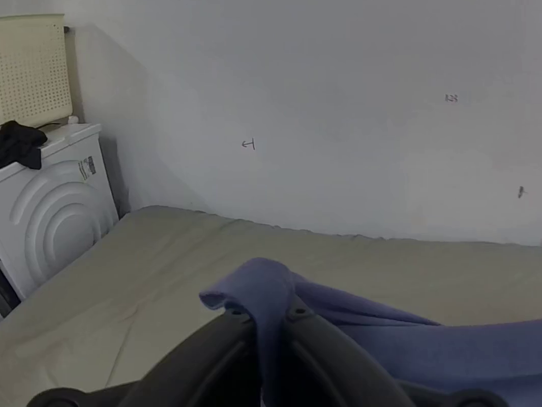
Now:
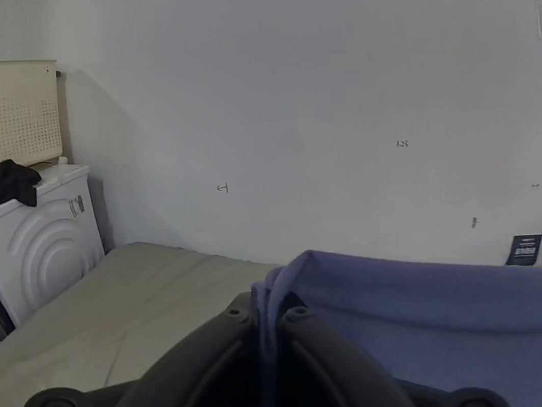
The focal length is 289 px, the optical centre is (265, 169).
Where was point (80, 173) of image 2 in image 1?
[90, 132]
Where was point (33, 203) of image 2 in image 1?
[38, 166]
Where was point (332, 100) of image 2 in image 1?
[374, 46]
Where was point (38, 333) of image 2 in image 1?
[43, 311]
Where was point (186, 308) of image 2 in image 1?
[207, 279]
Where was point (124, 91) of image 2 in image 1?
[138, 41]
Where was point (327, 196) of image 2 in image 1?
[365, 155]
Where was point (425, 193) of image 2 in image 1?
[473, 156]
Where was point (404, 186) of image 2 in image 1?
[450, 147]
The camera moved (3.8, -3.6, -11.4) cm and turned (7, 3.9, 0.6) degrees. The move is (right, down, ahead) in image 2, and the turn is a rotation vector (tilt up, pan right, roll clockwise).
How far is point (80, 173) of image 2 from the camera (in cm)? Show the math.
In image 1: (90, 132)
Lens distortion: too large to triangulate
Depth by eye ≈ 106.3 cm
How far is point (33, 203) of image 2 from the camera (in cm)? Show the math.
In image 1: (38, 166)
Lens distortion: too large to triangulate
Depth by eye ≈ 79.9 cm
